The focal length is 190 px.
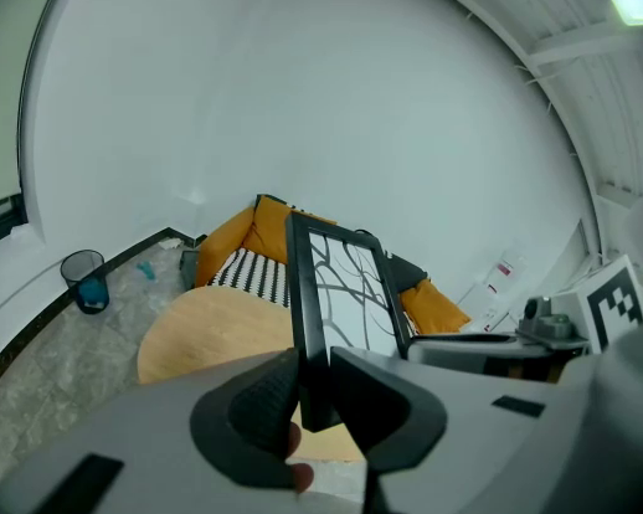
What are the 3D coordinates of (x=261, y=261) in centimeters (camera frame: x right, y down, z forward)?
(-32.7, 2.4, 98.6)

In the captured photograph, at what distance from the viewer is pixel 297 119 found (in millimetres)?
1003

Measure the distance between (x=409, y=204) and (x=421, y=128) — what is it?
535mm

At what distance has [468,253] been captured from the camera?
1.473 m

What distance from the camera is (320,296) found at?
122mm

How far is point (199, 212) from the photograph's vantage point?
1.201 metres

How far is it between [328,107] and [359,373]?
4.366ft

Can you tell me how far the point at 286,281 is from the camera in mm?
952

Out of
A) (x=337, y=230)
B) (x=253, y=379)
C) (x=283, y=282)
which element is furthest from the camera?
(x=283, y=282)

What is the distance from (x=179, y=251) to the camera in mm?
1160

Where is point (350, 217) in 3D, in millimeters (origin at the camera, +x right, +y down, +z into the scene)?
(206, -275, 1293)

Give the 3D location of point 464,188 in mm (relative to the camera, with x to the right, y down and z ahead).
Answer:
(1121, -533, 1222)

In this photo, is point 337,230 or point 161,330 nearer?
point 337,230

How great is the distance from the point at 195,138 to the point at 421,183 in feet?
5.236

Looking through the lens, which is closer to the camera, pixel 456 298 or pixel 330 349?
pixel 330 349

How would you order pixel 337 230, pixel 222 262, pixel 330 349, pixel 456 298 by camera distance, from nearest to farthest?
1. pixel 330 349
2. pixel 337 230
3. pixel 222 262
4. pixel 456 298

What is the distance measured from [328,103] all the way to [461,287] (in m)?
1.947

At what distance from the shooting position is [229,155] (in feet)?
3.498

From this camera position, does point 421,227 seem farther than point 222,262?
Yes

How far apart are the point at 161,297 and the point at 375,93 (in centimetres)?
177.3

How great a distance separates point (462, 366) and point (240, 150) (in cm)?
138.0

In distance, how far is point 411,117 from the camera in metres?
1.006

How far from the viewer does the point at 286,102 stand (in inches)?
37.43
